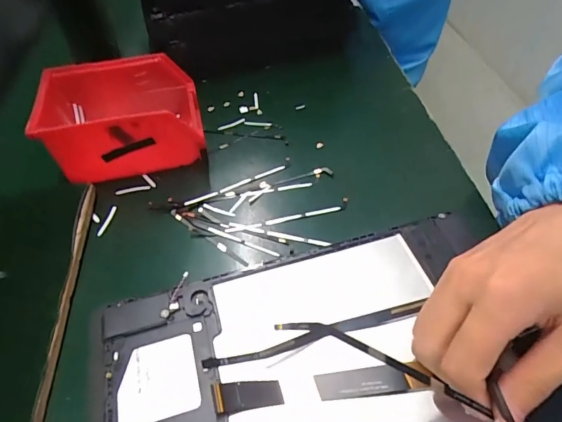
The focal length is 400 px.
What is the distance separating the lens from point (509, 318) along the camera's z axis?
17.0 centimetres

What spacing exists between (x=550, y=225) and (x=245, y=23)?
0.42 meters

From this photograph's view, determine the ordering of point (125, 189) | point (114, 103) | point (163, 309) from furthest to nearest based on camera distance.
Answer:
point (114, 103)
point (125, 189)
point (163, 309)

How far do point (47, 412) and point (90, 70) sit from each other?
1.025ft

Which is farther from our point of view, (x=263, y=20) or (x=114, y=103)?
(x=263, y=20)

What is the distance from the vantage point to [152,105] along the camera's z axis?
17.52 inches

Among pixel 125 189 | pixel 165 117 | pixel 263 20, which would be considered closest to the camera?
pixel 165 117

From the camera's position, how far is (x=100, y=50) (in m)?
0.53

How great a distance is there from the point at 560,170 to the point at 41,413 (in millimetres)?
330

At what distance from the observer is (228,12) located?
47.5 cm

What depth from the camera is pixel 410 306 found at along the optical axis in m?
0.23

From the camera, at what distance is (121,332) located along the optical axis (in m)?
0.23

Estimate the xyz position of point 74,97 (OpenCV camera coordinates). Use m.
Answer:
(-0.218, -0.120, 0.423)

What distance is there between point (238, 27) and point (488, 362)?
1.518 feet

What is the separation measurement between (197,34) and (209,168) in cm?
20.3

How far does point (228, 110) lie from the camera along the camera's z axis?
47.2 centimetres

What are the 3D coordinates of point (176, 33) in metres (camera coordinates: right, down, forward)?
(-0.127, -0.216, 0.488)

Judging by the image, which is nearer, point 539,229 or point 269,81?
point 539,229

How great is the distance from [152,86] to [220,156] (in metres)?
0.11

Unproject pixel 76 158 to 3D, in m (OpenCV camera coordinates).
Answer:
(-0.185, -0.047, 0.363)

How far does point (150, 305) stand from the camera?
241mm

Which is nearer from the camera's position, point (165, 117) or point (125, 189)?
point (165, 117)

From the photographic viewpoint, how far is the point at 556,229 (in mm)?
194
